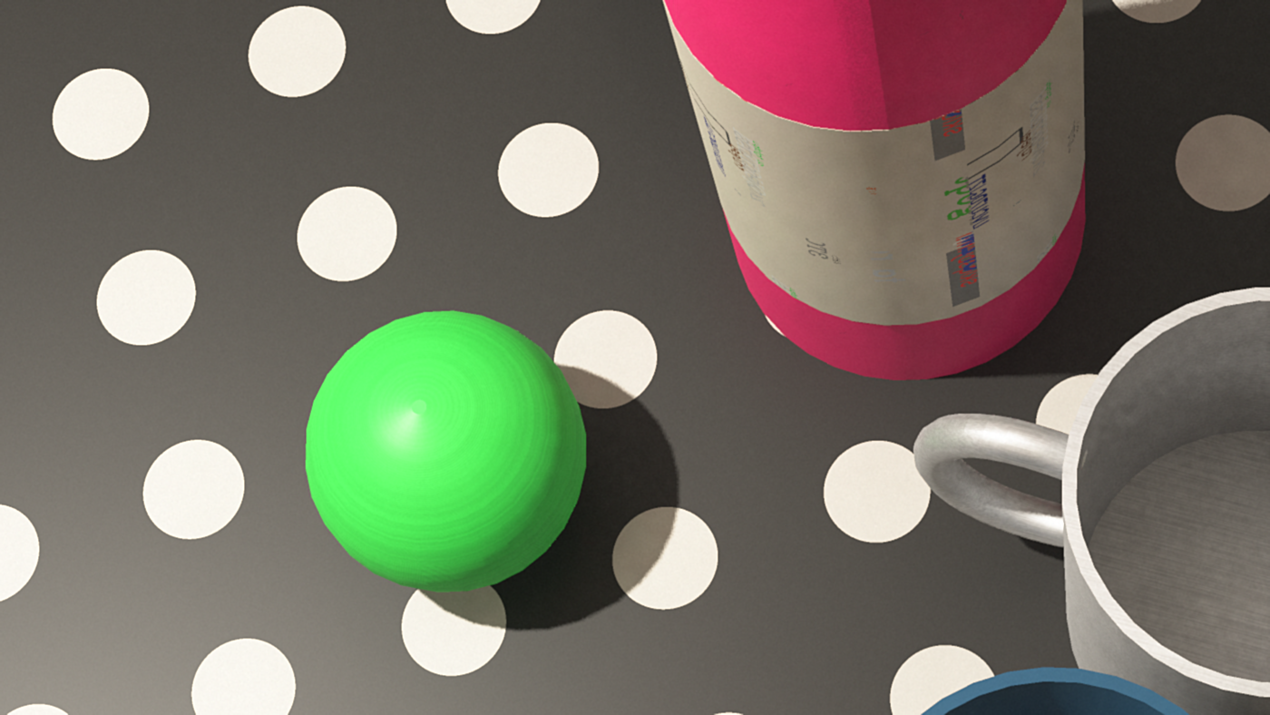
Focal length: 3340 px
* **more distant: the point at (623, 243) or the point at (1230, 679):** The point at (623, 243)
* **the ball @ (445, 451) distance from viewpoint:** 30.0 in
* **the mug @ (1149, 504) distance to camera:** 31.4 in
* **viewer distance to the point at (868, 300):** 30.3 in
* **the point at (1265, 591) depth estimate:** 31.0 in
* **the point at (1090, 108) depth (from camera):** 33.0 in
* **depth of the point at (53, 50):** 34.7 in
* **the ball @ (445, 451) to the mug @ (1149, 504) straight line:** 6.7 in
